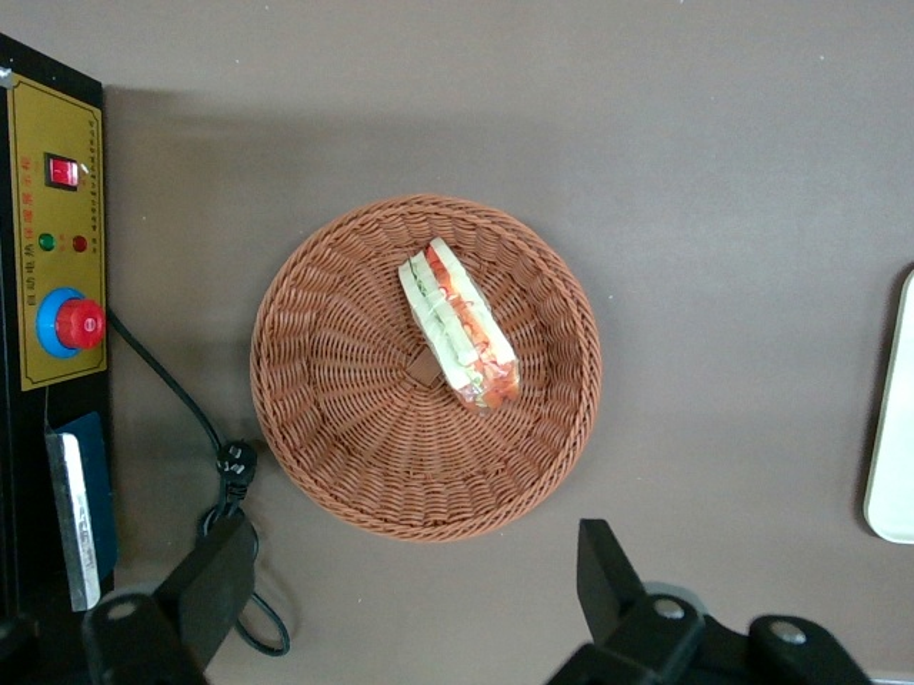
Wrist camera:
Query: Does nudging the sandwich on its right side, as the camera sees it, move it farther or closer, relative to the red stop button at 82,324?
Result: closer
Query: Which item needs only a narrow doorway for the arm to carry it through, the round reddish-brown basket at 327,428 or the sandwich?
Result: the sandwich
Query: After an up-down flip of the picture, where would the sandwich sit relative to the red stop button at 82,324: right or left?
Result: right
